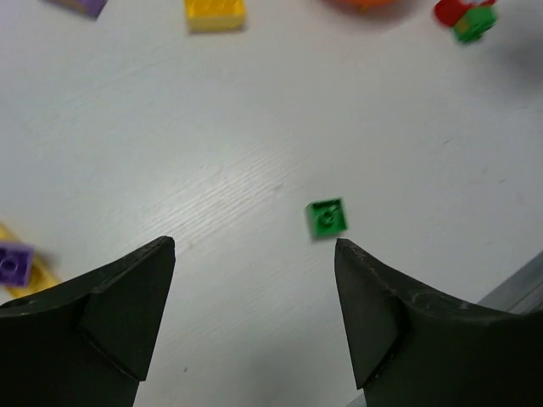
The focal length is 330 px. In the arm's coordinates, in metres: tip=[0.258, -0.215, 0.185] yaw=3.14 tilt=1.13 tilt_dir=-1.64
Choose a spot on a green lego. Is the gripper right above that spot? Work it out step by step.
Green lego: at (325, 214)
Spot straight below the gripper: (234, 267)
Offset right in the image ≈ 0.086 m
Offset up in the image ≈ 0.050 m
Image right, in the arm's axes = (cos(yaw), sin(yaw)) = (cos(3.14), sin(3.14)) = (-1.000, 0.002)
Image up, in the arm's axes = (-sin(yaw), cos(yaw)) = (-0.002, -1.000)
Move = offset right * image right + offset up * image up = 0.086 * (-1.000, 0.002) + 0.050 * (-0.002, -1.000) = (-0.086, -0.050) m
New position = tip + move = (0.258, -0.215) + (-0.086, -0.050) = (0.172, -0.265) m
Distance to move = sqrt((-0.086)^2 + (-0.050)^2) = 0.099 m
Lined up (within 0.02 m)? 0.099 >= 0.02, so no
